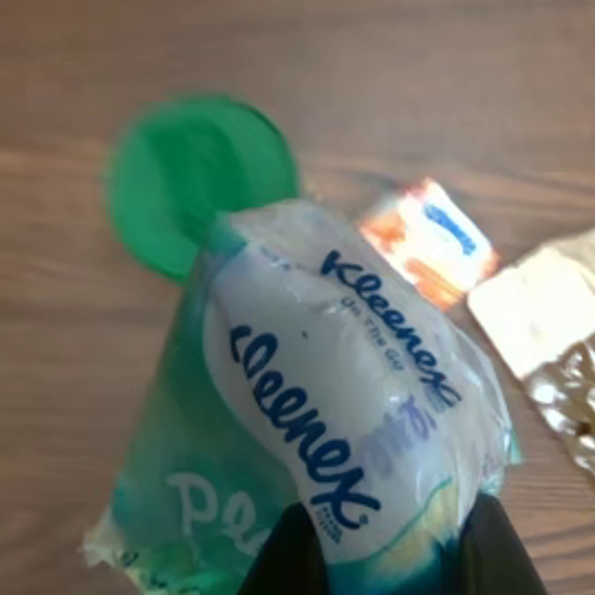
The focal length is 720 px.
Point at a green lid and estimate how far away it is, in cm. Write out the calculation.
Pixel: (206, 164)
Opposite edges: (117, 229), (268, 119)
Apparent size = sqrt((268 - 117)^2 + (229 - 119)^2) = 187 px
True size ≈ 6.3 cm
Depth = focal length * true size / apparent size = 720 * 6.3 / 187 = 24.3 cm
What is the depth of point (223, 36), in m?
0.328
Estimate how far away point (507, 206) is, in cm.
33.9
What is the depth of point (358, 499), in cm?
8.7
